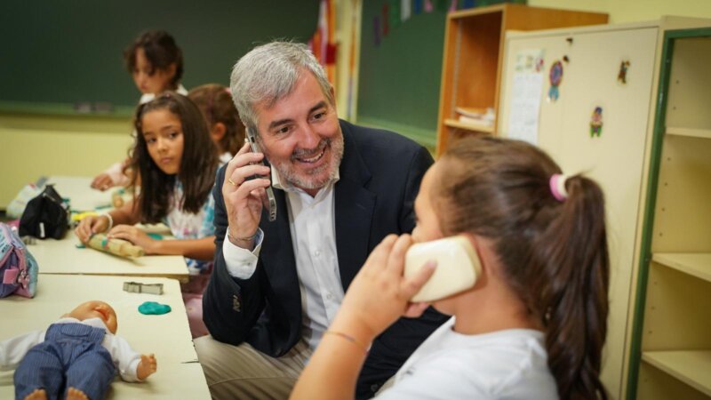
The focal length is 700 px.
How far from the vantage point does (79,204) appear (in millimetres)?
3502

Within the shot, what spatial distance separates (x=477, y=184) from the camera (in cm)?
106

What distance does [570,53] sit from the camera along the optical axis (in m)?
2.83

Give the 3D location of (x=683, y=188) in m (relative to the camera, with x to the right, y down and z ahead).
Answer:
(1.12, -0.04, 2.41)

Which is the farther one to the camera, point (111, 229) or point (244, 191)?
point (111, 229)

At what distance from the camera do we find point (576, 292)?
102cm

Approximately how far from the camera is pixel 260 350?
2107 millimetres

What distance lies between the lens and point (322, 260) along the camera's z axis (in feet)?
6.63

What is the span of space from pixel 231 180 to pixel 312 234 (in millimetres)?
301

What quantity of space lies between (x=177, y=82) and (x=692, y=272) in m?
3.42

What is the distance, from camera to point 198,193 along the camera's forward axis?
2838 millimetres

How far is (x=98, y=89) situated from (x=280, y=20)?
165cm

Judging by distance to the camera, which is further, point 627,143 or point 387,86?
point 387,86

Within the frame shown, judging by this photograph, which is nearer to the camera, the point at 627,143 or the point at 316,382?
the point at 316,382

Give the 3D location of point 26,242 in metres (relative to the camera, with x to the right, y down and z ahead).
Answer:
(-1.21, 0.15, 2.57)

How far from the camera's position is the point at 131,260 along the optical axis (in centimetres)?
242

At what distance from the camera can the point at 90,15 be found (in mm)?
5770

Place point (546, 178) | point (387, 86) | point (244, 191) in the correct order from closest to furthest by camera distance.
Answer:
point (546, 178) → point (244, 191) → point (387, 86)

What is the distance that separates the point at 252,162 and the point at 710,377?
1.65 m

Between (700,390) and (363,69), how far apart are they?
4.01m

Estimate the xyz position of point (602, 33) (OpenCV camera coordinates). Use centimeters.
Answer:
(93, -63, 265)

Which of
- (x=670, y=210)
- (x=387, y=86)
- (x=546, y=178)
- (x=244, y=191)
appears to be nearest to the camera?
(x=546, y=178)

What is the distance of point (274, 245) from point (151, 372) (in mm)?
671
